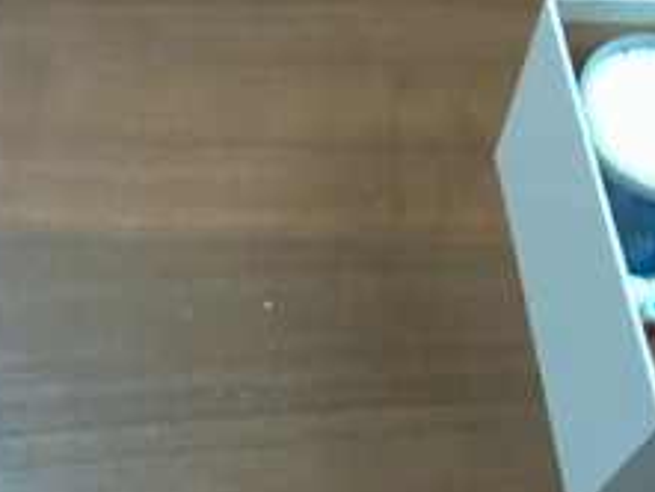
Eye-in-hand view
Out of point (262, 176) and point (158, 481), the one further from the camera is point (262, 176).
Out of point (75, 291) and point (617, 484), the one further from the camera is point (75, 291).
The estimated depth of point (517, 117) from the camera is 42.5 cm.
